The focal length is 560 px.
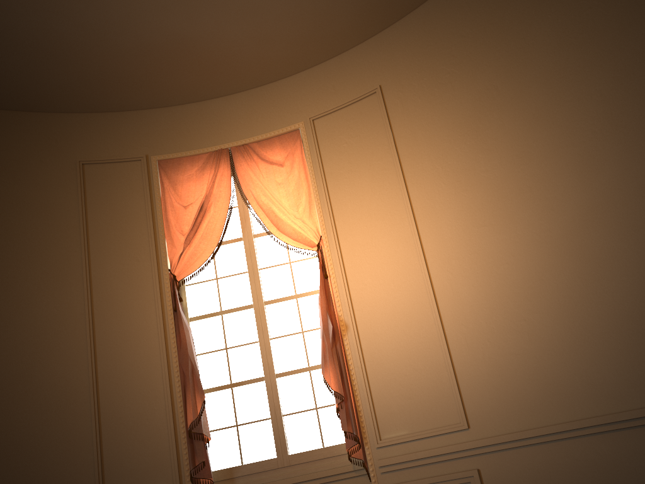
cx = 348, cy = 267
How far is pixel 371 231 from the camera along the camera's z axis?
175 inches

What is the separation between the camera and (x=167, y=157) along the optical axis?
4958 millimetres

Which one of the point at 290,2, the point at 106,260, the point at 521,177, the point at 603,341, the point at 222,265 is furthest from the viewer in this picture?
the point at 222,265

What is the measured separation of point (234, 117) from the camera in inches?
200

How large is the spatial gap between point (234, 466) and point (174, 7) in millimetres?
3487

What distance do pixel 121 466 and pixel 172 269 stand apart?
1.55 metres

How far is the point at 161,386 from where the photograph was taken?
4322mm

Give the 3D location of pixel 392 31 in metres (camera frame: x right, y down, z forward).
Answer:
(0.37, -1.99, 4.70)

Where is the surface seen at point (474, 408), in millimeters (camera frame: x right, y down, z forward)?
(866, 965, 3829)

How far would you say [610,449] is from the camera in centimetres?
329

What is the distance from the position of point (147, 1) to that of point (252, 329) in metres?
2.60

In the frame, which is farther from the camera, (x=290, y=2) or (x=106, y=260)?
(x=106, y=260)

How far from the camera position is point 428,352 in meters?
4.06

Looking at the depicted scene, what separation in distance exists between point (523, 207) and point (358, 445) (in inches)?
83.2

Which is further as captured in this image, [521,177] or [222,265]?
[222,265]

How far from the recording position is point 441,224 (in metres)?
4.18

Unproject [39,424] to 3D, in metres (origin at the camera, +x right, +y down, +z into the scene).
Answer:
(-2.22, 1.13, 4.02)

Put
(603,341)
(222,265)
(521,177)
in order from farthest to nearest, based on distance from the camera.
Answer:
(222,265)
(521,177)
(603,341)

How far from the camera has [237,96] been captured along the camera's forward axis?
5.13m

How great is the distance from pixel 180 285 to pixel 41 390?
4.11 feet

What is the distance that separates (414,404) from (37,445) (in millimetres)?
2702

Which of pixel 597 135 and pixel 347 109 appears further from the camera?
pixel 347 109

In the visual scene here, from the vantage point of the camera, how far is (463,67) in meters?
4.24
